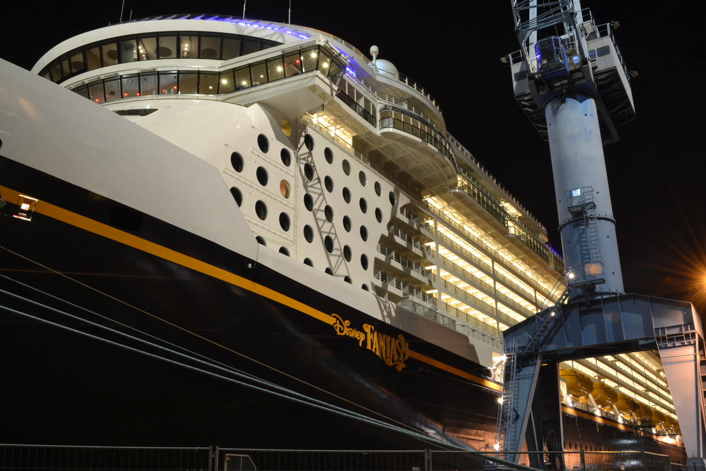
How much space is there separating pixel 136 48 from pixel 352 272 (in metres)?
7.82

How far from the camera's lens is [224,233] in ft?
37.3

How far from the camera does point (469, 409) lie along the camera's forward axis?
20129 millimetres

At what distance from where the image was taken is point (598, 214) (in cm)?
2304

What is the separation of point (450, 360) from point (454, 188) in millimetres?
6506

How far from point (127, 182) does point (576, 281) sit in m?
16.3

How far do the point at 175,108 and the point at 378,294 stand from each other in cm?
767

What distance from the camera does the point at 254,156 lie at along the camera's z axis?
14.0m

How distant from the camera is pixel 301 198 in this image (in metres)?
15.2

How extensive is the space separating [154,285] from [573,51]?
2088 cm

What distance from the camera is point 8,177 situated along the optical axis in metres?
8.83

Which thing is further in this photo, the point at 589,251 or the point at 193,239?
the point at 589,251

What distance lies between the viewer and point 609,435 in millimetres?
32823

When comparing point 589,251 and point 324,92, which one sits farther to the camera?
point 589,251

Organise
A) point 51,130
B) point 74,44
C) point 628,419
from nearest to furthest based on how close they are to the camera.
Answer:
1. point 51,130
2. point 74,44
3. point 628,419

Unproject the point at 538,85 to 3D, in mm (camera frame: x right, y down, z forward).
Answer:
(7387, -5979, 25831)

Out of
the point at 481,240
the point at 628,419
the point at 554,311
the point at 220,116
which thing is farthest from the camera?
the point at 628,419

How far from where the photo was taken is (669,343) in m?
19.3

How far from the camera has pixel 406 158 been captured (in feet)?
66.8

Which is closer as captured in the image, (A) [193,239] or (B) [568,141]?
(A) [193,239]

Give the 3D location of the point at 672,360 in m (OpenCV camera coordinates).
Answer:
(9.53, 3.73, 19.22)

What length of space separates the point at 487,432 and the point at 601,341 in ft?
15.8

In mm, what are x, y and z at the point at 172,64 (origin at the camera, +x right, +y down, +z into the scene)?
(-4438, -4209, 16114)
